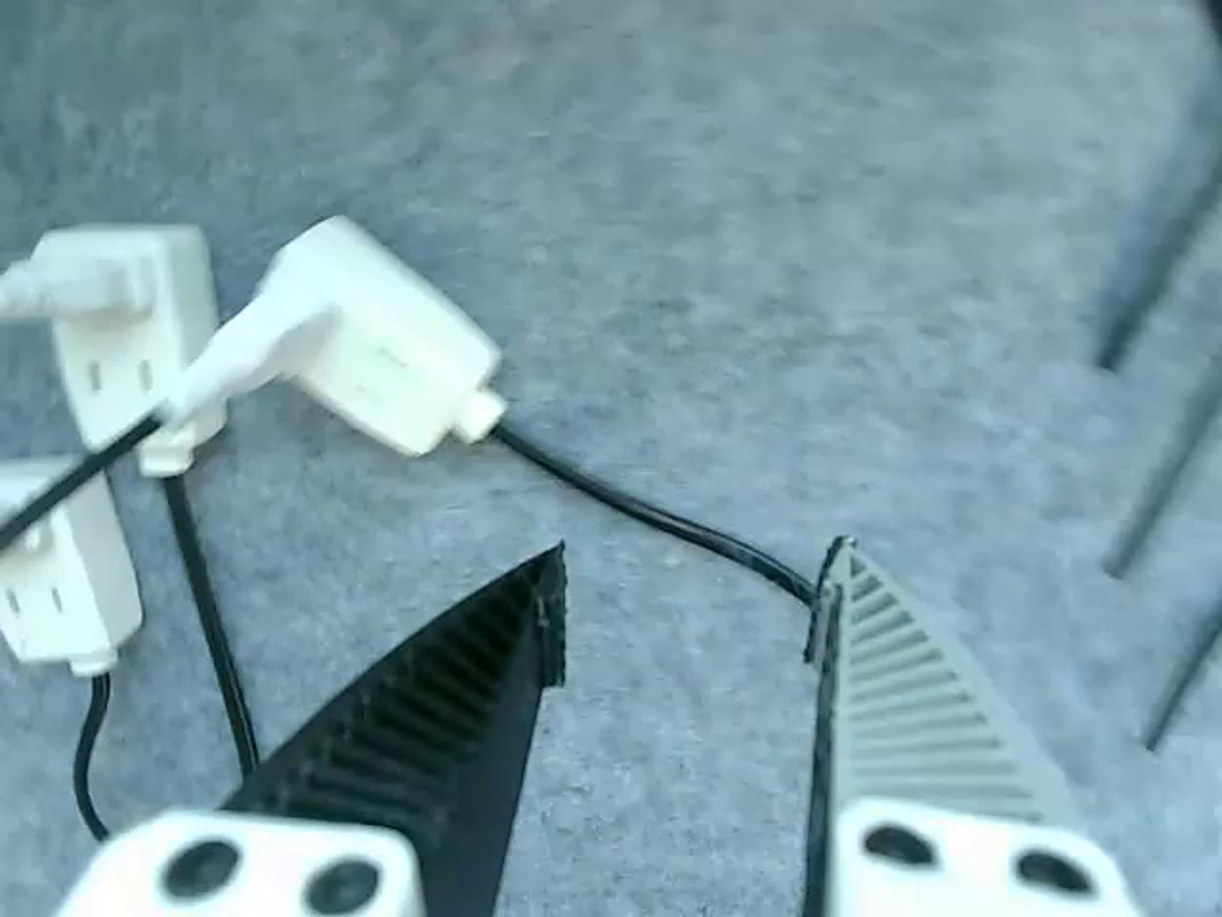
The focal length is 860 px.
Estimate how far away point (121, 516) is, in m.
0.221
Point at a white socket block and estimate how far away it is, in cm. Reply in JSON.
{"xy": [69, 597], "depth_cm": 20.8}
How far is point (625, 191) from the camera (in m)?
0.185
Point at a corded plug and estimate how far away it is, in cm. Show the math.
Position in the image: (346, 323)
Endpoints: (243, 309), (425, 451)
Span in pixels = √((425 − 243)² + (451 − 309)²) = 231 px
Real span ≈ 4.6 cm
Distance from the camera = focal length × real span / span in pixels = 860 × 4.6 / 231 = 17.1 cm
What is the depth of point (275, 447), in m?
0.210
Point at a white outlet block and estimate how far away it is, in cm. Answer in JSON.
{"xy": [121, 362], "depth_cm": 18.4}
